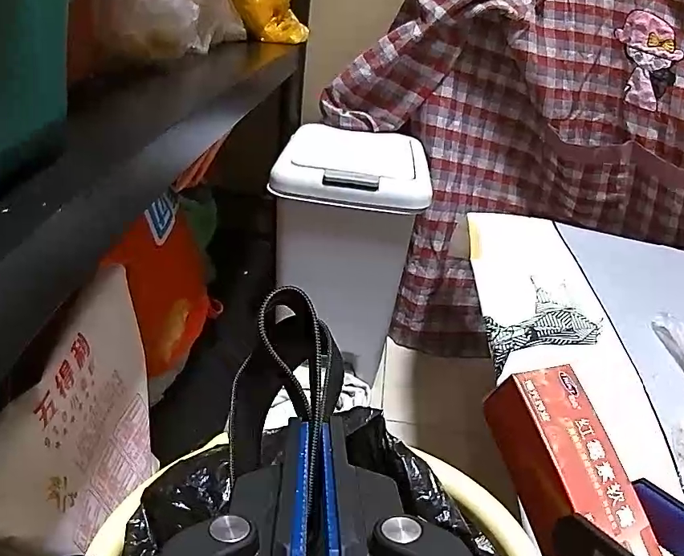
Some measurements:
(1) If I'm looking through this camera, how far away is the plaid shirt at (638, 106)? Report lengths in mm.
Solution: 618
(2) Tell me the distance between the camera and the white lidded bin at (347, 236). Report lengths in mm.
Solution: 587
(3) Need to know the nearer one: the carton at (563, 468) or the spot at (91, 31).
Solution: carton at (563, 468)
